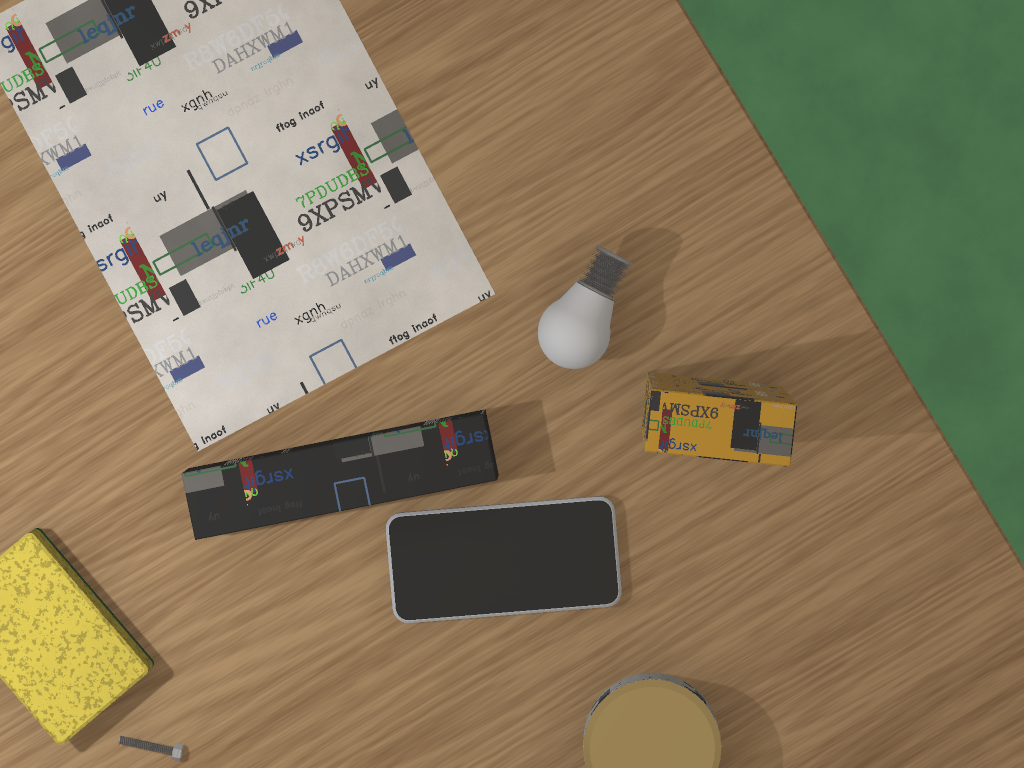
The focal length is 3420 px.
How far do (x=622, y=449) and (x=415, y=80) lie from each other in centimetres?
26.2

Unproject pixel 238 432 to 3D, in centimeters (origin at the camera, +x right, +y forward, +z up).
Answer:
(-17.0, 213.0, -3.0)

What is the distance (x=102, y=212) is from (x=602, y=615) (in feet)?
1.310

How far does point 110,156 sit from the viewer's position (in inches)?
83.51

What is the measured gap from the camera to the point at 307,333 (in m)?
2.125

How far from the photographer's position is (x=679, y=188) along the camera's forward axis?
2.114 metres

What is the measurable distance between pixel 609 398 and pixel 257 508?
0.749ft

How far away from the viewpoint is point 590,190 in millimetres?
2115

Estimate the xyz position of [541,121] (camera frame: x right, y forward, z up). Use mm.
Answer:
(18, 2113, 162)

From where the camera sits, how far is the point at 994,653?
2.127 m

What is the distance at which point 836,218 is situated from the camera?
9.031 feet

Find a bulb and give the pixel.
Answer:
(583,315)

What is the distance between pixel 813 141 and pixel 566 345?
72.3 centimetres

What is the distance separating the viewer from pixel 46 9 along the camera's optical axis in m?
2.116

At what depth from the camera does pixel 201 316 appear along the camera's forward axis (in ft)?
6.975
